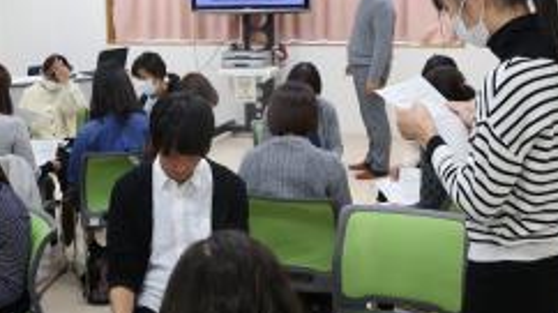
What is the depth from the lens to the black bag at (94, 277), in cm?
381.0
